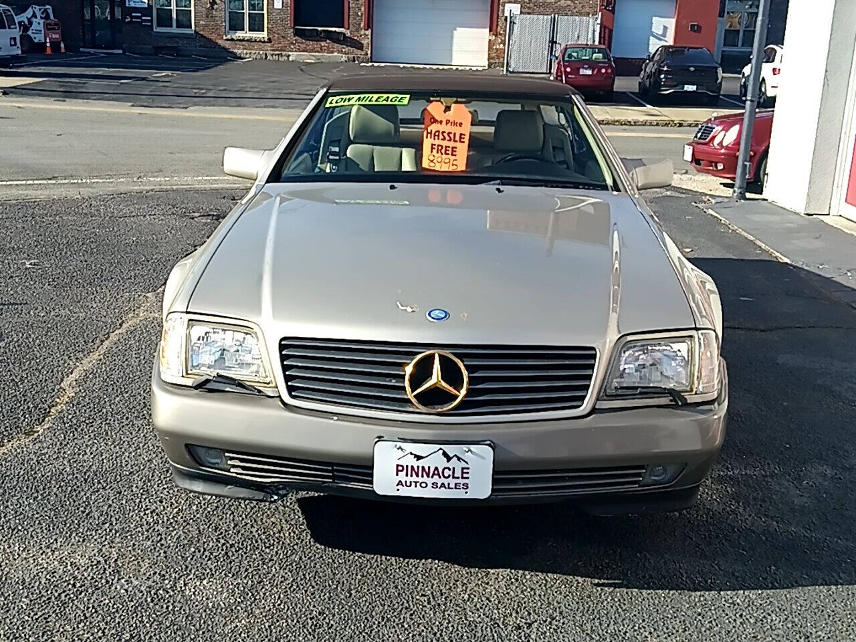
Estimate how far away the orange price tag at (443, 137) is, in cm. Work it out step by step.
Opposite edges: (441, 101), (441, 172)
Physical size ≈ 34.0 cm
Size in the image = 172 - 101 = 71 px
Focal length ≈ 970 px
Distance = focal length · physical size / size in the image = 970 · 34.0 / 71 = 464.5 cm
